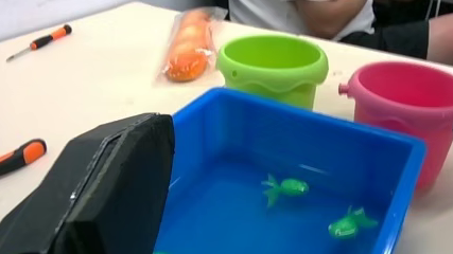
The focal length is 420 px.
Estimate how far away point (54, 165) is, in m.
0.066
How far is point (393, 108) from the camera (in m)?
0.333
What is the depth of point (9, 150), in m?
0.396
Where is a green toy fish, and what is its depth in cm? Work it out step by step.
Position in the image: (290, 187)
Opposite edges: (264, 192), (298, 180)
Apparent span = √((298 − 264)² + (192 − 180)²) = 36 px
True span ≈ 3.0 cm
Distance from the camera = focal length × true span ÷ apparent span = 420 × 3.0 ÷ 36 = 35.0 cm
